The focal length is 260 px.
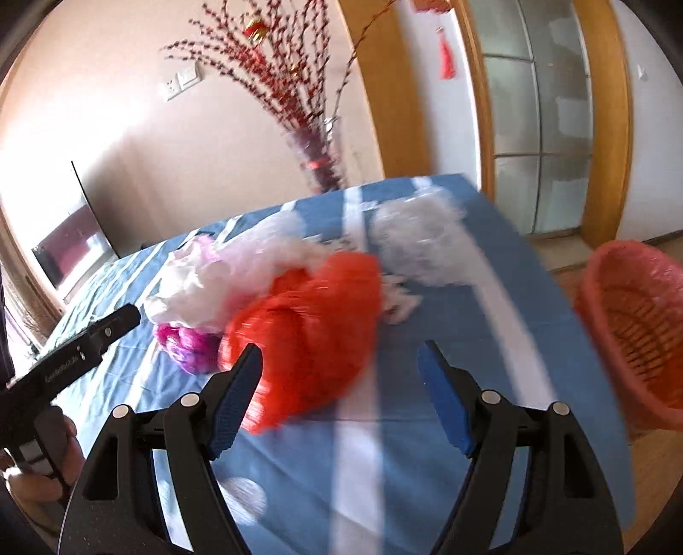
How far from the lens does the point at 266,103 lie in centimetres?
44.3

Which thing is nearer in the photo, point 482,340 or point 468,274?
point 482,340

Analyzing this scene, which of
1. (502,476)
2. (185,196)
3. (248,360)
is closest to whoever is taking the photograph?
(502,476)

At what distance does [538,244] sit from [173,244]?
178.6 cm

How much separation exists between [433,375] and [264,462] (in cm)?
14.5

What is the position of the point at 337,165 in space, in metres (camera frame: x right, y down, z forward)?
(-0.007, -0.253, 0.555)

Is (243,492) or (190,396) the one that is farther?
(243,492)

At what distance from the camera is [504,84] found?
781 millimetres

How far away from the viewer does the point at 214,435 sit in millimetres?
61

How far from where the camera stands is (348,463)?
0.14 m

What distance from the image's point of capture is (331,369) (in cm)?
17.0

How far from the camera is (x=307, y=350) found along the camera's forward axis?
0.547 feet

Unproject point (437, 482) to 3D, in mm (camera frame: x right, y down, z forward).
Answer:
(60, 127, 119)

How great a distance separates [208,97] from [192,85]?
92 millimetres

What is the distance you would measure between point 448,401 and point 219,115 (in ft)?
3.28

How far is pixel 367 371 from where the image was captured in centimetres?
19.8

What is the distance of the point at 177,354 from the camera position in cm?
20.6
